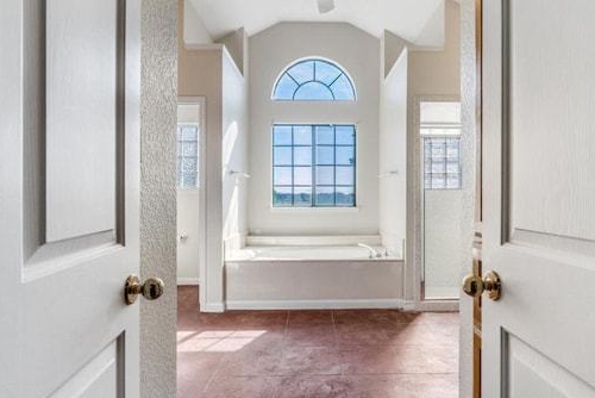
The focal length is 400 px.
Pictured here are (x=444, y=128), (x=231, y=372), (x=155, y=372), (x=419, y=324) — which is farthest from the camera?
(x=444, y=128)

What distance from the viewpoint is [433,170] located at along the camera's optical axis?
3.95 metres

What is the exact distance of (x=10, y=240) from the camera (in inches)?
19.0

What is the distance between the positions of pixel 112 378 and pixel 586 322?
0.82 meters

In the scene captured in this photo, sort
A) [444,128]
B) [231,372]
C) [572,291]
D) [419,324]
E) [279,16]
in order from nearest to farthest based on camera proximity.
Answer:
1. [572,291]
2. [231,372]
3. [419,324]
4. [444,128]
5. [279,16]

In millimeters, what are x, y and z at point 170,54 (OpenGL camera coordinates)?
(-453, 520, -1449)

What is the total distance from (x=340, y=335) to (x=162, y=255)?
2.05m

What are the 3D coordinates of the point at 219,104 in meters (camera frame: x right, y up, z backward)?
(-0.72, 0.89, -3.76)

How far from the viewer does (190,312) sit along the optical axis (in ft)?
12.2

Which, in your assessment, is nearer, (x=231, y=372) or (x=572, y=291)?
(x=572, y=291)

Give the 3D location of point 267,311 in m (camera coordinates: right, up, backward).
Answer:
(-0.27, -1.04, -3.70)

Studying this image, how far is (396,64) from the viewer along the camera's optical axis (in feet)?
13.3

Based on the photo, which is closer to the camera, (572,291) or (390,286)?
(572,291)

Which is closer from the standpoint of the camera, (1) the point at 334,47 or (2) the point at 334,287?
(2) the point at 334,287

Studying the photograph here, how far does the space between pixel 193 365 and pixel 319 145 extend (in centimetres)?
325

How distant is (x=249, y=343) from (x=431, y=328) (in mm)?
1474

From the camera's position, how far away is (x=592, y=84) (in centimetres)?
54

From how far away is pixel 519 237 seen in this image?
0.74 m

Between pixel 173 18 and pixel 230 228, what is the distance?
2.80m

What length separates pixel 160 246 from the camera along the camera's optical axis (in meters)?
1.33

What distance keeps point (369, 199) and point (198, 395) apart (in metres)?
3.38

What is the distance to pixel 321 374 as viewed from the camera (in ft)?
7.79

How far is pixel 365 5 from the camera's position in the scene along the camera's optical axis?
14.1 feet
